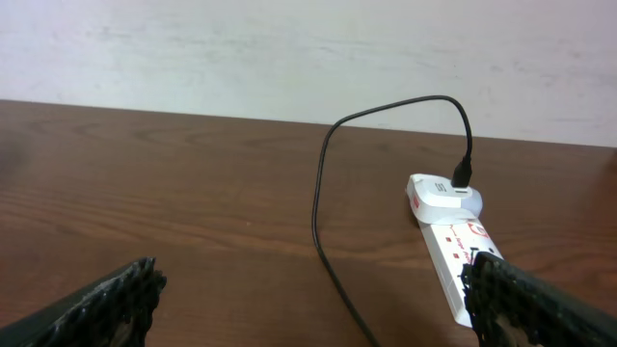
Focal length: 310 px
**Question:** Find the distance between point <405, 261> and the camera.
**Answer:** Approx. 0.323 m

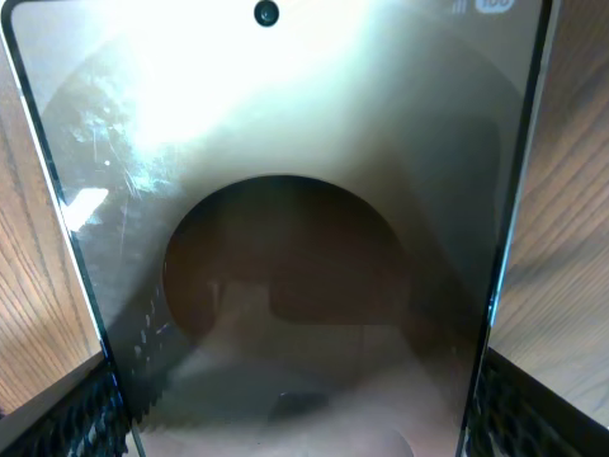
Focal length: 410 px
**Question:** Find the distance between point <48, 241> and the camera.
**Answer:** Approx. 0.228 m

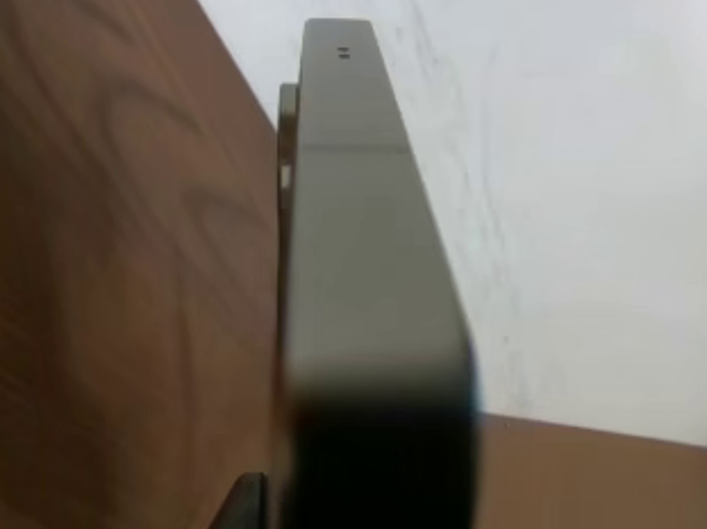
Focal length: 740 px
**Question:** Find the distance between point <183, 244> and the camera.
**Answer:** Approx. 0.488 m

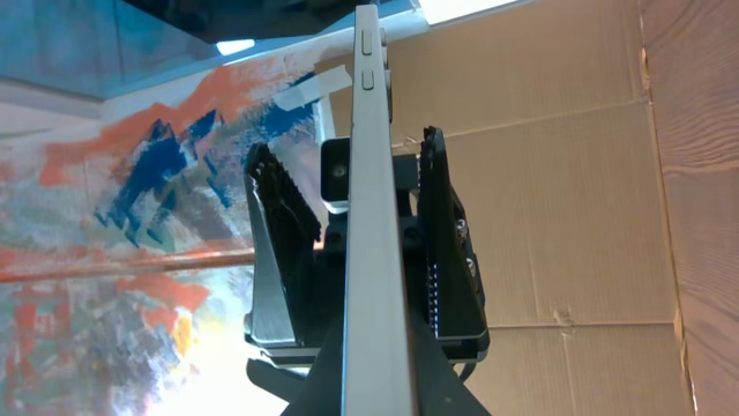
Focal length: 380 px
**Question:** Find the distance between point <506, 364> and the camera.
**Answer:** Approx. 0.730 m

